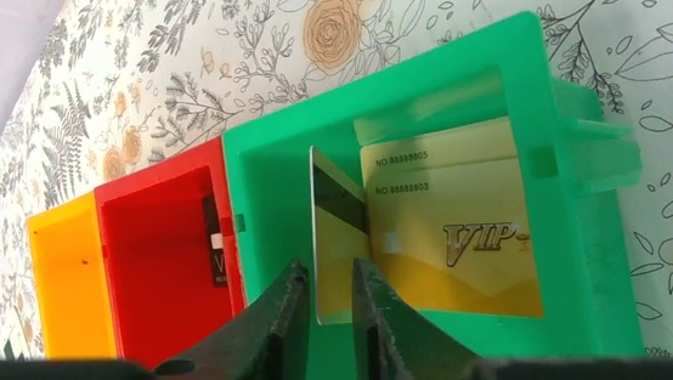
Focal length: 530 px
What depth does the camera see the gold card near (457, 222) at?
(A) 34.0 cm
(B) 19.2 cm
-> B
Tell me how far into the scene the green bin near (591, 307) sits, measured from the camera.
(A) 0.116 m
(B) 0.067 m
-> A
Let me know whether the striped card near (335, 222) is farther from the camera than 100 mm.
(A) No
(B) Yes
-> B
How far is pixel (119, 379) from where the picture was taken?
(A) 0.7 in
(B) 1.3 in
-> B
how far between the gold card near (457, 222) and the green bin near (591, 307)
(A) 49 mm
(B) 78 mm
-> B
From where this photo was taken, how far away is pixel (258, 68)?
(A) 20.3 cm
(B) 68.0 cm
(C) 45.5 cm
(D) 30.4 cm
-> D
